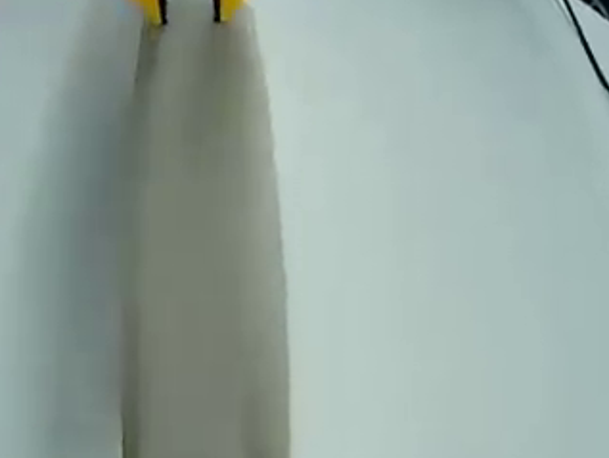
**Order the spot at pixel (278, 449) and the spot at pixel (171, 52) by distance to the camera: which is closest?
(1) the spot at pixel (171, 52) (2) the spot at pixel (278, 449)**
(2)

**depth of the spot at pixel (108, 334)
(1) 19.5 centimetres (2) 13.7 centimetres**
(2)

**What's the range from the camera to the spot at pixel (395, 384)?
(1) 15.9 centimetres (2) 31.9 centimetres (3) 7.9 centimetres**
(1)

**distance the spot at pixel (108, 334) and the spot at pixel (230, 27)
(1) 14.9 centimetres (2) 25.7 centimetres (3) 76.1 centimetres (4) 44.2 centimetres**
(1)

**The spot at pixel (202, 171) — depth?
(1) 14.0 centimetres (2) 9.3 centimetres**
(1)

**Distance from the spot at pixel (278, 449) to the spot at pixel (395, 384)?
(1) 13.4 centimetres (2) 6.5 centimetres**
(2)

**Between the spot at pixel (110, 380) and the spot at pixel (230, 27), what's closest to the camera?
(1) the spot at pixel (230, 27) (2) the spot at pixel (110, 380)**
(2)

